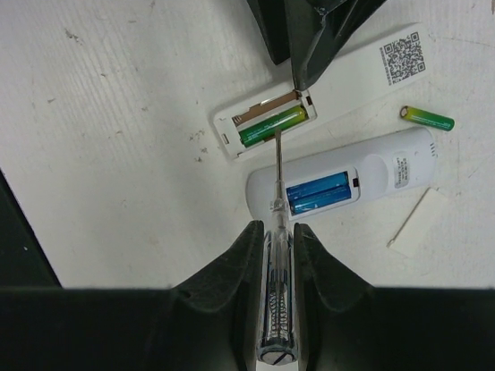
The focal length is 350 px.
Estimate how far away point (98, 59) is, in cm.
20.3
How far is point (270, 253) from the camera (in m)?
0.13
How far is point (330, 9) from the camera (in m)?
0.13
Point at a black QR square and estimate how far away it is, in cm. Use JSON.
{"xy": [403, 54], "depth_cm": 22.5}
